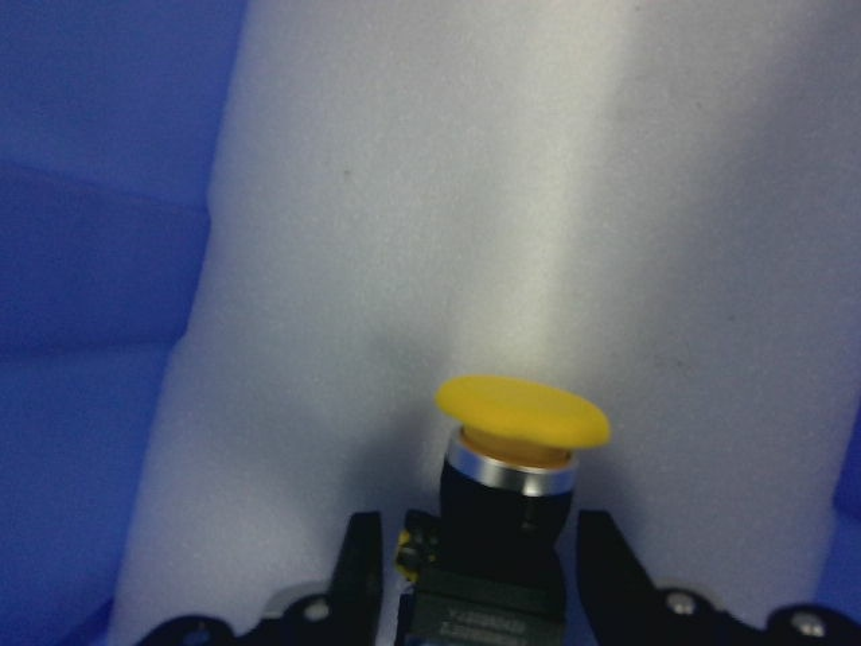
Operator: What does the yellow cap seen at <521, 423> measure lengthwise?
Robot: approx. 4 cm
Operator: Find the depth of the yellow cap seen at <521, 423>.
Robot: approx. 14 cm
